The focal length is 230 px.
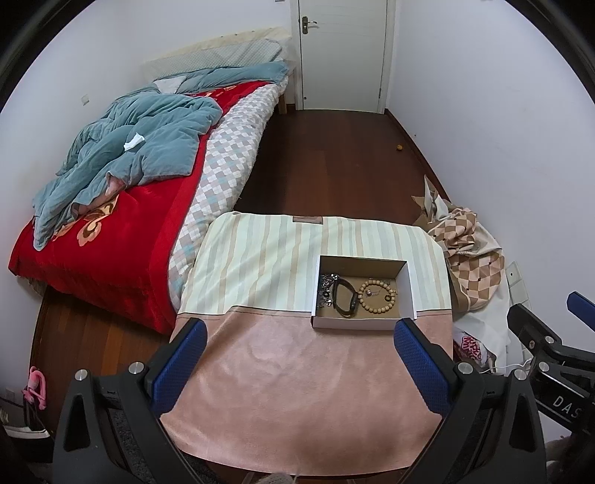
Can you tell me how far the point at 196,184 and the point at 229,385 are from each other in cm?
55.7

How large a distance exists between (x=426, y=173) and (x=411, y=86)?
78.5 centimetres

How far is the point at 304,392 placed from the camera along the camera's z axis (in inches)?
13.73

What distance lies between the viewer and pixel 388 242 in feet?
1.705

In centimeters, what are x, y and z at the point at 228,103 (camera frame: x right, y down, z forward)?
(-38.6, -80.9, 101.0)

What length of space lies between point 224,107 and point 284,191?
603 millimetres

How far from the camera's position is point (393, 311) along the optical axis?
424 millimetres

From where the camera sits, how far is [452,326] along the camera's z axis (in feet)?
1.295

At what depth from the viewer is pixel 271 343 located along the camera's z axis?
1.319 ft

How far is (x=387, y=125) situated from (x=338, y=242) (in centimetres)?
194.9

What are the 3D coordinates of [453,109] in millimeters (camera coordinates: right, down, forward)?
(899, -832, 903)

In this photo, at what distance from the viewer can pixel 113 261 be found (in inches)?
17.85

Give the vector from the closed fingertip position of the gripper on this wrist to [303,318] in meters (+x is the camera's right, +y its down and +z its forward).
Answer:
(0.008, 0.093, 0.299)

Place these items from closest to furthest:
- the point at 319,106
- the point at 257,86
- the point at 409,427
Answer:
the point at 409,427 → the point at 257,86 → the point at 319,106

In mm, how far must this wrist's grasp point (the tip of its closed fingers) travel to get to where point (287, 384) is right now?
304

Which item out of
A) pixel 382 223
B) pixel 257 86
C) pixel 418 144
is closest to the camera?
pixel 382 223

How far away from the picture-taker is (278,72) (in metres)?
1.371

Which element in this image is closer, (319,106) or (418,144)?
(418,144)

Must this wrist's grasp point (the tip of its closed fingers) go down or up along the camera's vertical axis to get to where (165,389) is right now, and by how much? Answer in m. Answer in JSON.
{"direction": "down", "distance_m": 0.017}

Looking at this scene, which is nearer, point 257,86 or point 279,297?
point 279,297

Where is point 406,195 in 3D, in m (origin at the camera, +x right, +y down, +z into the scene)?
(0.669, -0.353, 1.279)

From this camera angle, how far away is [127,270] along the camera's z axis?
449 mm

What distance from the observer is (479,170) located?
0.815 m

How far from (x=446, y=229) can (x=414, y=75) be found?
1419 millimetres

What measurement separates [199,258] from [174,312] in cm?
15.4

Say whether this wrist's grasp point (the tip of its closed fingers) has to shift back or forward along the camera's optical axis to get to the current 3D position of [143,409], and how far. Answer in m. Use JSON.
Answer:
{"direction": "back", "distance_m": 0.085}

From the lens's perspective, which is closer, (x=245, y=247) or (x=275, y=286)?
(x=275, y=286)
